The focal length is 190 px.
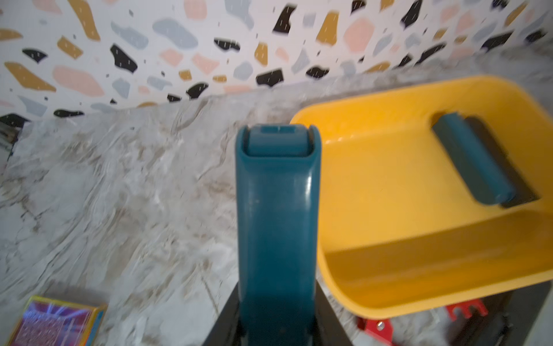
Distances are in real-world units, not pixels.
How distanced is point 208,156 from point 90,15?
228 mm

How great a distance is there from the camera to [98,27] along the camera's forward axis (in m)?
0.273

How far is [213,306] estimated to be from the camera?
24.7 centimetres

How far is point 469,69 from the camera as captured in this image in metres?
0.395

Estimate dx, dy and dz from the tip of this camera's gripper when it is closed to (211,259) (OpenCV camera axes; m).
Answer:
(-0.086, 0.052, 0.173)

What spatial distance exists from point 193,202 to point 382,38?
0.445m

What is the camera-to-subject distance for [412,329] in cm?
23.1

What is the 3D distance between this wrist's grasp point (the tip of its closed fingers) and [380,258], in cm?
22.1

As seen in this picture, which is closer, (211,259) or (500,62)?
(211,259)

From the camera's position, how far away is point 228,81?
377 mm

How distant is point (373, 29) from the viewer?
0.353m

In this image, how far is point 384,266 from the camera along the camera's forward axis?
9.98 inches

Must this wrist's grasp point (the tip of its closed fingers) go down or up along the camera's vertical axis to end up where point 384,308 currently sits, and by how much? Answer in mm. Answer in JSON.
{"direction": "down", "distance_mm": 72}

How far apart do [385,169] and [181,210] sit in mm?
321

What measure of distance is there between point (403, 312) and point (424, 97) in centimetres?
27.9

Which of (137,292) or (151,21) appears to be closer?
(137,292)

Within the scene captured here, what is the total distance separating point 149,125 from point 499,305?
56.8 cm

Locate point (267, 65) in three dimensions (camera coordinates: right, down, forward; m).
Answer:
(-0.012, -0.203, 0.367)

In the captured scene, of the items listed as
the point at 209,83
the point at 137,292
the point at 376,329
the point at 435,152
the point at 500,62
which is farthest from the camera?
the point at 500,62

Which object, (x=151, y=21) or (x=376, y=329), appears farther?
(x=151, y=21)

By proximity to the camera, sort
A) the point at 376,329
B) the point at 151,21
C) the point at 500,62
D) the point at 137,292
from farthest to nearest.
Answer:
1. the point at 500,62
2. the point at 151,21
3. the point at 137,292
4. the point at 376,329

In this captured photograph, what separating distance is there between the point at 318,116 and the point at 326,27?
162 millimetres

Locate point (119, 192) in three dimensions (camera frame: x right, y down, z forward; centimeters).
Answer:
(-24.5, 1.8, 31.0)

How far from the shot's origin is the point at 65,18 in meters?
0.259

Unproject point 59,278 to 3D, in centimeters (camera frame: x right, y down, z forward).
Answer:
(-29.3, 12.6, 26.5)

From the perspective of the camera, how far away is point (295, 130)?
6.7cm

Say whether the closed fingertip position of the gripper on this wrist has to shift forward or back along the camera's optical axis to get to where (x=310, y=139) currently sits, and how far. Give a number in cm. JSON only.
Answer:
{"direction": "back", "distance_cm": 2.9}
